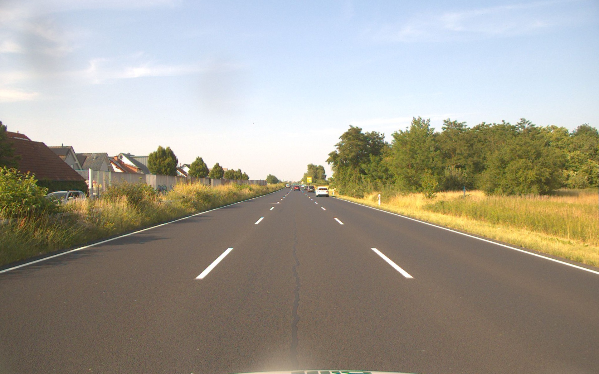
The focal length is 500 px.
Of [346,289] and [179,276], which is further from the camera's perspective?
[179,276]

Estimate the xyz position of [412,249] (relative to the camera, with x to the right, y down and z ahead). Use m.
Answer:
(2.60, 1.51, 12.12)

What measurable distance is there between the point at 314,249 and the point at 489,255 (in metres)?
4.01

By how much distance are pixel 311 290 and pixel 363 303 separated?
0.98 metres

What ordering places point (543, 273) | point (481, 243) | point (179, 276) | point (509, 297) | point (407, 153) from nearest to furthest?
point (509, 297)
point (179, 276)
point (543, 273)
point (481, 243)
point (407, 153)

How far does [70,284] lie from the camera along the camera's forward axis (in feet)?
25.5

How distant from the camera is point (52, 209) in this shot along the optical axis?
41.4 ft

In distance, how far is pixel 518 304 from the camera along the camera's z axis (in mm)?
6633

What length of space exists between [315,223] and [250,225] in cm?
280

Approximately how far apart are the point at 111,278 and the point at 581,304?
707 centimetres

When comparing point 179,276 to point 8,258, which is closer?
point 179,276

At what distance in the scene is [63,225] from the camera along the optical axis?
1302 cm

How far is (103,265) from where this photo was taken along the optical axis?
31.7ft

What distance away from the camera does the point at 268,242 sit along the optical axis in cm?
1381

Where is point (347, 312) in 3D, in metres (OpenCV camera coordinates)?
(0.52, 1.48, 6.09)

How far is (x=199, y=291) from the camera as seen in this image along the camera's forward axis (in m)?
7.23

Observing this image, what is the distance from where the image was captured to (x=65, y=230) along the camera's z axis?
12887mm

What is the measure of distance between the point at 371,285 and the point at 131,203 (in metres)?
14.2

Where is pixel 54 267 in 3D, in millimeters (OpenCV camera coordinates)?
(-4645, 1480, 9373)

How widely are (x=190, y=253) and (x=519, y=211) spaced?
66.1ft

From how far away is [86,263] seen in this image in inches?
387

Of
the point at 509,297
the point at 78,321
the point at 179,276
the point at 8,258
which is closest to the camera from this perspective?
the point at 78,321

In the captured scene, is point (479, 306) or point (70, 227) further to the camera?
point (70, 227)
